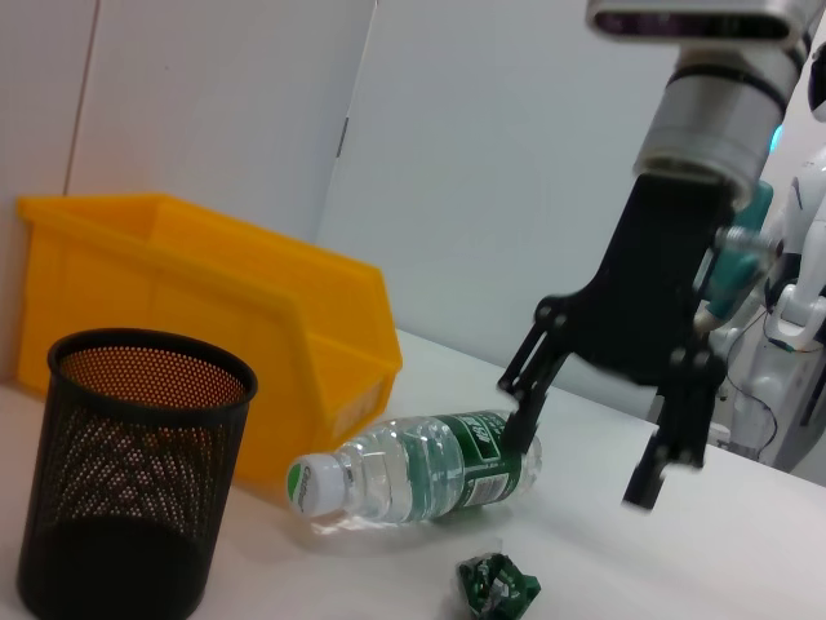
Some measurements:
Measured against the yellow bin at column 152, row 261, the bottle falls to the right in the image.
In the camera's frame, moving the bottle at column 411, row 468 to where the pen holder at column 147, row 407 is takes 9.9 cm to the left, 5.2 cm up and 14.8 cm back.
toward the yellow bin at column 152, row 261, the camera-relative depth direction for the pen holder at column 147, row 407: farther
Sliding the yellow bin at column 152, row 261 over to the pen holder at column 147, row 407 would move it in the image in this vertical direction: down.
